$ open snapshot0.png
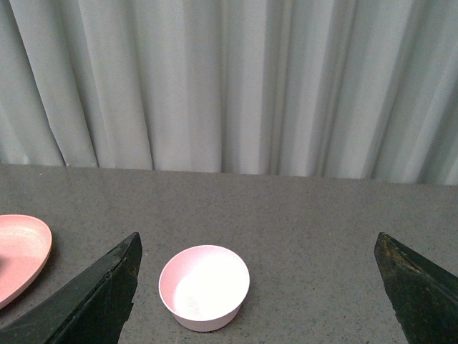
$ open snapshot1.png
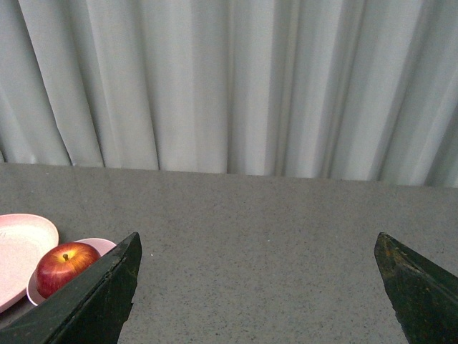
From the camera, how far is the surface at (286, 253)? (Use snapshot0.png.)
approximately 48.6 centimetres

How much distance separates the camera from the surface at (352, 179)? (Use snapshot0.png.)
approximately 69.9 centimetres

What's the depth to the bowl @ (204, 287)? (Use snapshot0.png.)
approximately 42.7 centimetres

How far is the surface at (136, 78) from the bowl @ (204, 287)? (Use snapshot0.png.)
approximately 45.4 centimetres

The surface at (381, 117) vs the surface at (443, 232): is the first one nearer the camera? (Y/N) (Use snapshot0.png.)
N

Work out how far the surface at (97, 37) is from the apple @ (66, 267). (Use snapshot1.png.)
approximately 43.8 centimetres

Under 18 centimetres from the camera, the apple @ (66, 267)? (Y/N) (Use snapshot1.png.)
N

